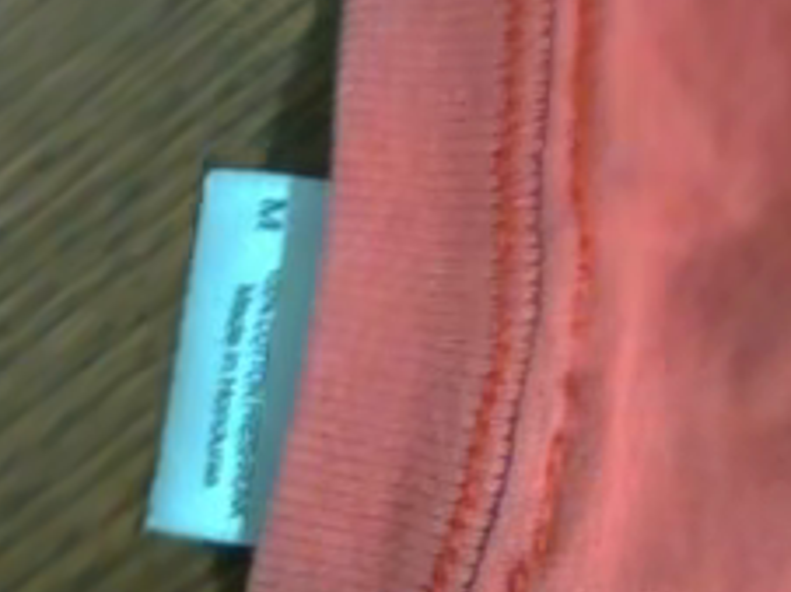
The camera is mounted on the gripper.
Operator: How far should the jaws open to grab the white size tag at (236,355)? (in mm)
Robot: Approximately 12mm
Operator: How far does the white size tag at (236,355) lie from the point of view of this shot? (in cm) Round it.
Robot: Approximately 11cm
